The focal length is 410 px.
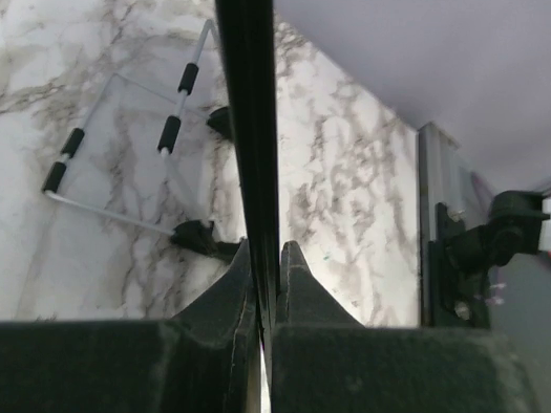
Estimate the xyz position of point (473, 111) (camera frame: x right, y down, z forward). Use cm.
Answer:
(38.1, -18.2, 76.6)

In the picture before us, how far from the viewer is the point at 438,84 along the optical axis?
2.431ft

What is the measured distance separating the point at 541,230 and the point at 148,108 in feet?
1.627

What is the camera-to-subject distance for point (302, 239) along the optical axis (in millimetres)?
461

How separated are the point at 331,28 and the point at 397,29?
11.3 cm

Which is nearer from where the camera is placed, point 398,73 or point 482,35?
point 482,35

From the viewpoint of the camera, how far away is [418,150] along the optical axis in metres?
0.745

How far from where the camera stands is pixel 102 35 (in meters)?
0.424

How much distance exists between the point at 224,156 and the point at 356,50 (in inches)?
16.22

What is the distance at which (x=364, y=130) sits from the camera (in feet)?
2.143

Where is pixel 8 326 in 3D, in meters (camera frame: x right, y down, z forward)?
(-0.022, 0.010, 0.034)

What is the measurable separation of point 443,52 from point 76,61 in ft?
1.911

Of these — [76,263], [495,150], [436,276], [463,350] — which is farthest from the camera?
[495,150]

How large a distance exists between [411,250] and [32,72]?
0.495m

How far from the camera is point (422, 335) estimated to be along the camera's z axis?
32 millimetres

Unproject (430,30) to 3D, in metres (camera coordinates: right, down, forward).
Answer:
(0.261, -0.296, 0.671)

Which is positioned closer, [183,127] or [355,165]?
[183,127]

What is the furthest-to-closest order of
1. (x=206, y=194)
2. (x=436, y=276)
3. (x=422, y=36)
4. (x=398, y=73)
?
1. (x=398, y=73)
2. (x=422, y=36)
3. (x=436, y=276)
4. (x=206, y=194)

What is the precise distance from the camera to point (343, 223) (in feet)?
1.690

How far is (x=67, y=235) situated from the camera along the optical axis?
0.316 meters

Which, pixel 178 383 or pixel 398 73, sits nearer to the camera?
pixel 178 383

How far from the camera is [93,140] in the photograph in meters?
0.364

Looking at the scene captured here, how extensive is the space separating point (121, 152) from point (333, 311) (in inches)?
13.26
